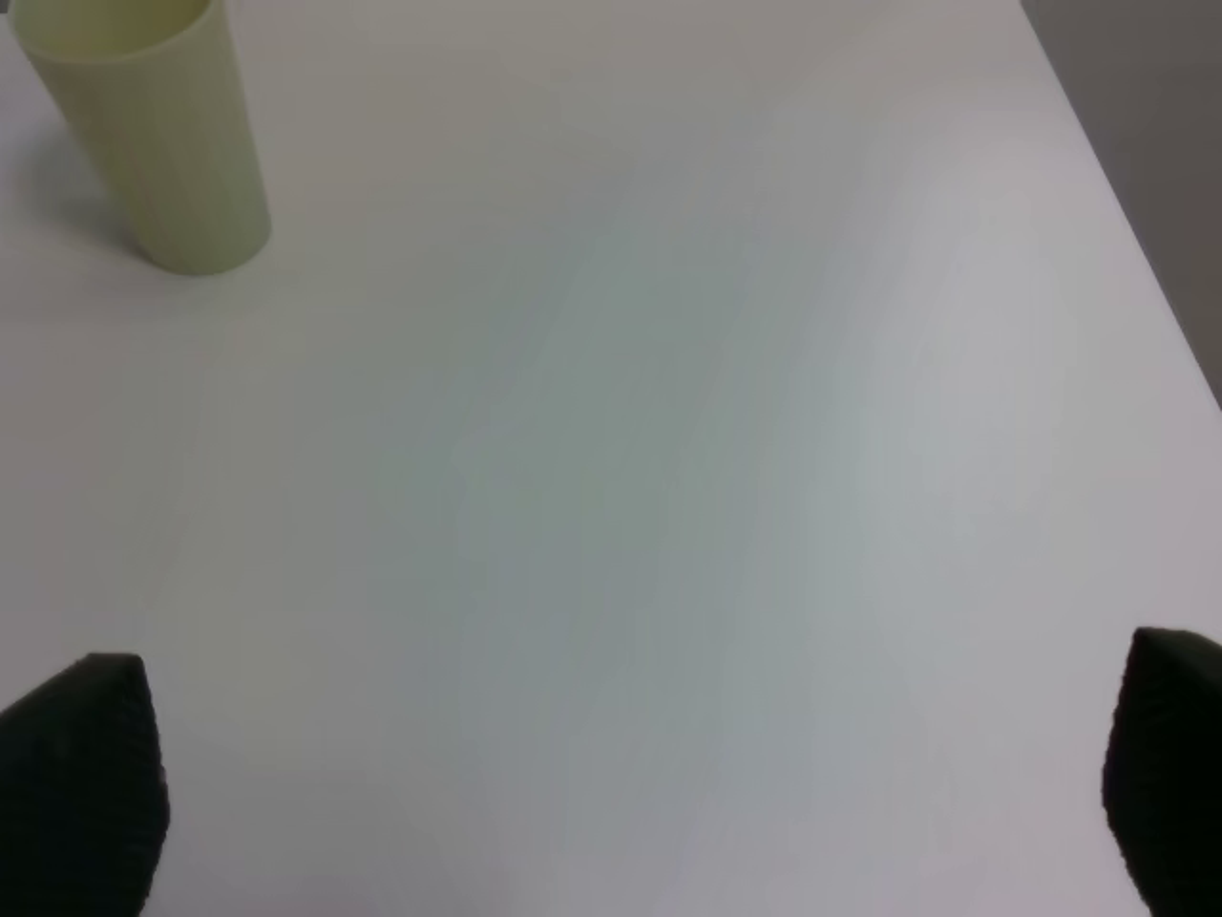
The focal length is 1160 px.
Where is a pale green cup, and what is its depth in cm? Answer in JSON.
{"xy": [155, 134], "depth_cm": 35.7}
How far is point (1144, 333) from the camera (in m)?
0.441
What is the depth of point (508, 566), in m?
0.360
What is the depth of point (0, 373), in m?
0.393
